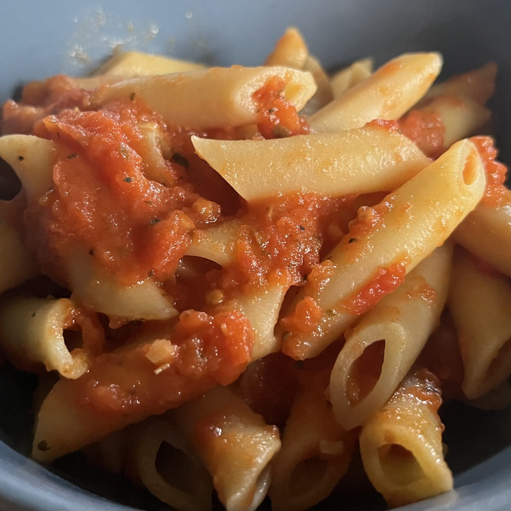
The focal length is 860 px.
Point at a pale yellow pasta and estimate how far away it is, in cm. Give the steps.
Pixel: (316, 162)
Edges: (210, 164), (428, 160)
Size in pixels = √((428 − 210)² + (164 − 160)²) = 218 px
True size ≈ 4.1 cm
Distance = focal length × true size / size in pixels = 860 × 4.1 / 218 = 16.2 cm
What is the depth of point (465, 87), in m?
0.213
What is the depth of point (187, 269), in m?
0.161
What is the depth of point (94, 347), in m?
0.156
